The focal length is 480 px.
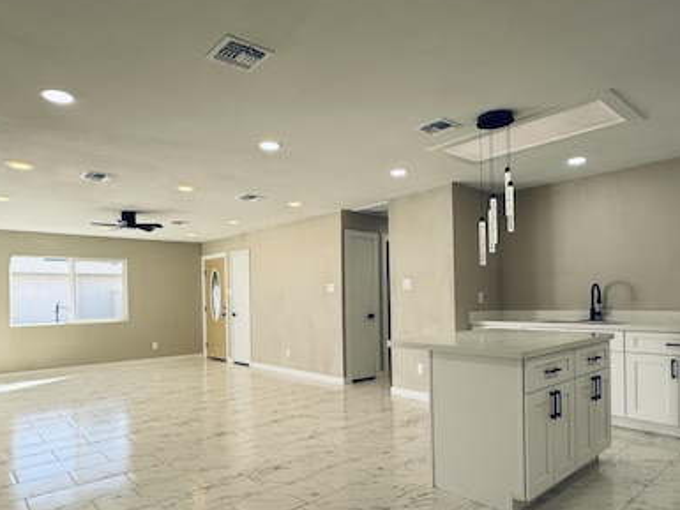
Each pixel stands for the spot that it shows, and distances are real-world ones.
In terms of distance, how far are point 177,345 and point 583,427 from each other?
845 cm

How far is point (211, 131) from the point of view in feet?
11.8

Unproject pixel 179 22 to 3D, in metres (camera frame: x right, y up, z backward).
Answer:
(-0.70, 1.01, -2.24)

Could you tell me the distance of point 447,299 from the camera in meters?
5.31

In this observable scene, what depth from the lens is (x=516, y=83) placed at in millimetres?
2896

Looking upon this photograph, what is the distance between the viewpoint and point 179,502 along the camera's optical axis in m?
2.76

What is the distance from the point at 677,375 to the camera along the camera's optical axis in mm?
3749

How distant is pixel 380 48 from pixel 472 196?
11.1 ft

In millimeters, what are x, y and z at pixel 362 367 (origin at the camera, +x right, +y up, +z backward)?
(340, -1679, -6963)

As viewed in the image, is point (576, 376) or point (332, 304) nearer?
point (576, 376)

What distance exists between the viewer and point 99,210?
21.7ft

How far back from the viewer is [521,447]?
2445mm

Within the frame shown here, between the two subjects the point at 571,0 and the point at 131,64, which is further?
the point at 131,64

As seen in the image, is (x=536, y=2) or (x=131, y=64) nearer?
(x=536, y=2)

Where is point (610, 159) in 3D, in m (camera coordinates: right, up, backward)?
(2.50, 0.86, -4.55)

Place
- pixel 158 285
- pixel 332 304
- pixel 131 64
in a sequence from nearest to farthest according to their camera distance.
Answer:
1. pixel 131 64
2. pixel 332 304
3. pixel 158 285

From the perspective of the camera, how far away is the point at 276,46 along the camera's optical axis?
2.45 meters

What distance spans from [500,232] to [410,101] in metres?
3.20

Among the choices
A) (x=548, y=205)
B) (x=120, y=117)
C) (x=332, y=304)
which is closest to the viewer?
(x=120, y=117)

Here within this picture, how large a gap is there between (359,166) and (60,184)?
3093mm

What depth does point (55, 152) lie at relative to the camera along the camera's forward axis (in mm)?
4057

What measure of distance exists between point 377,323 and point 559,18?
215 inches

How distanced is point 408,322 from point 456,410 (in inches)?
117
